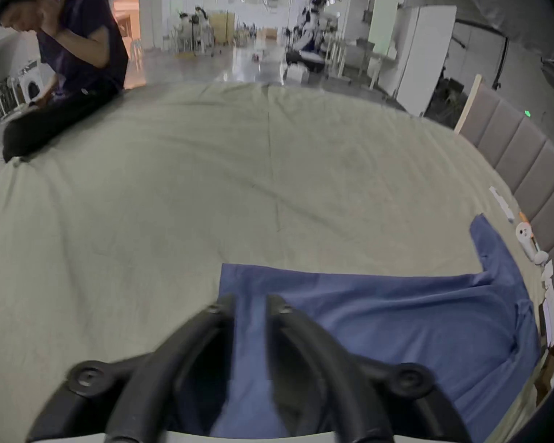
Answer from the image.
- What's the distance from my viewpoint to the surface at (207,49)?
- 153.8 inches
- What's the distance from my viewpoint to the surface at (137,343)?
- 5.5 inches
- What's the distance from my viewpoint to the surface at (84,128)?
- 14.2 inches
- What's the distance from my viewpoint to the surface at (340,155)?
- 15.4 inches
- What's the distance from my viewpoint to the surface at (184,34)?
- 137.1 inches
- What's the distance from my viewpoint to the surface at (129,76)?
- 101.7 inches
